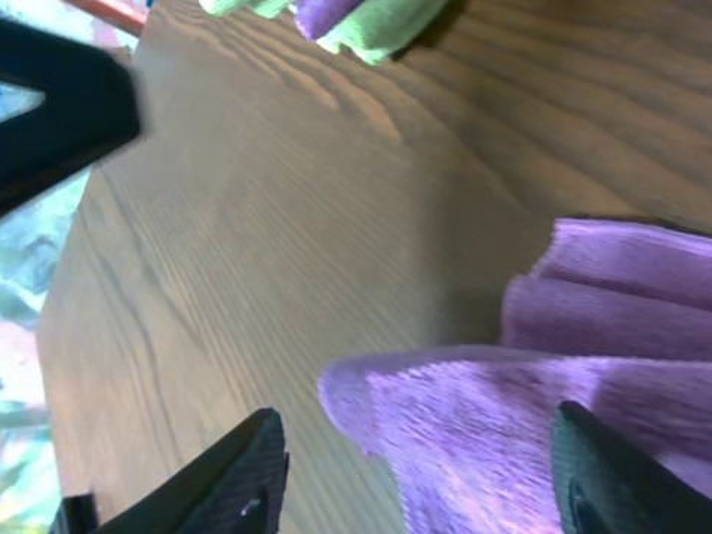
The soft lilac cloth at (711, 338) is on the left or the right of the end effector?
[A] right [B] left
A
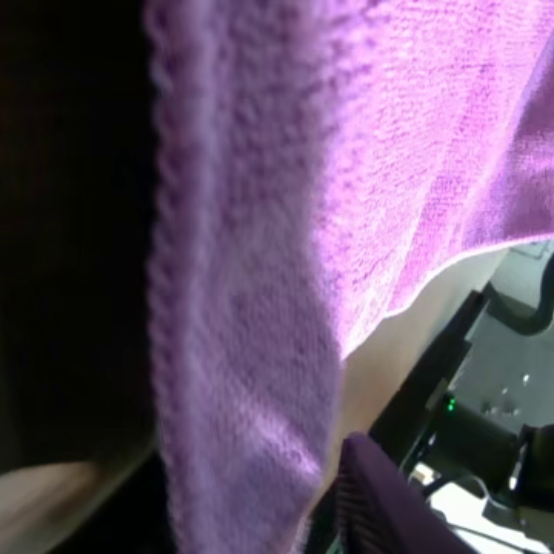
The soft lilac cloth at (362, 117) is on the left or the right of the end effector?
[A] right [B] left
A
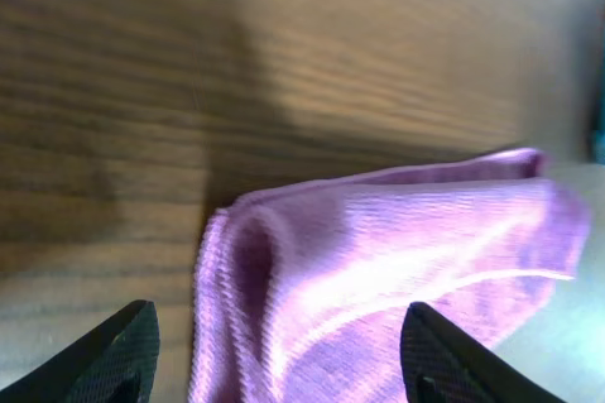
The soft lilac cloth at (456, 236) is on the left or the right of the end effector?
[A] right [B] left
A
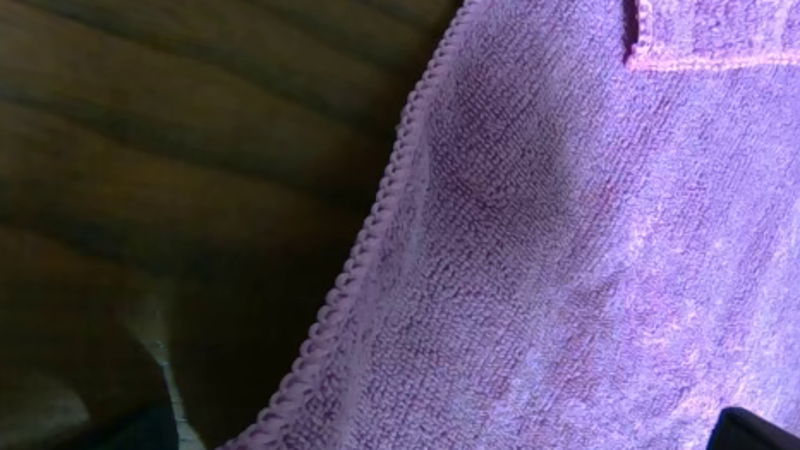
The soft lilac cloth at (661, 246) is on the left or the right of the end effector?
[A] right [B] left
A
